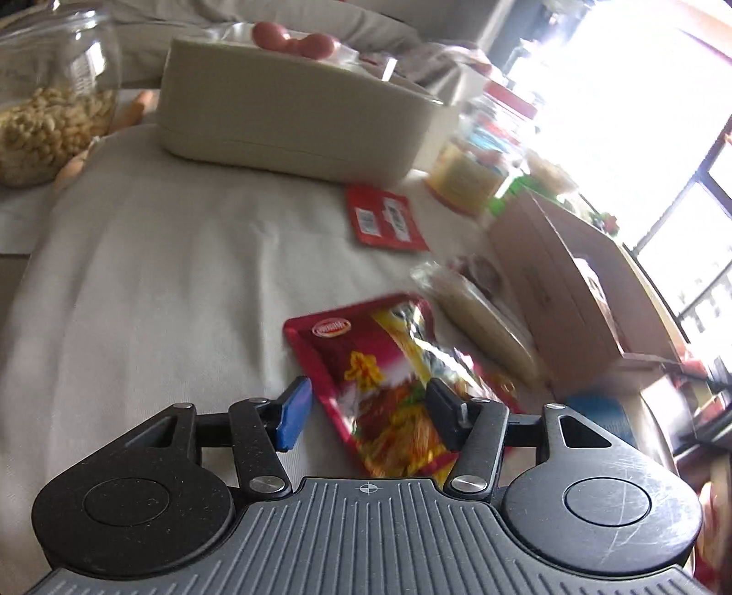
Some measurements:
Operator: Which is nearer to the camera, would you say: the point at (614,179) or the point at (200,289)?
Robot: The nearer one is the point at (200,289).
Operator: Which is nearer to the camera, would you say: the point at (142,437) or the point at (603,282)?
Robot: The nearer one is the point at (142,437).
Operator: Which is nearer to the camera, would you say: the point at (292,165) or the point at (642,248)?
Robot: The nearer one is the point at (292,165).
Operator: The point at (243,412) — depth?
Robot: Close to 4 inches.
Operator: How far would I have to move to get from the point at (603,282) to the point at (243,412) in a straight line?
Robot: 18 inches
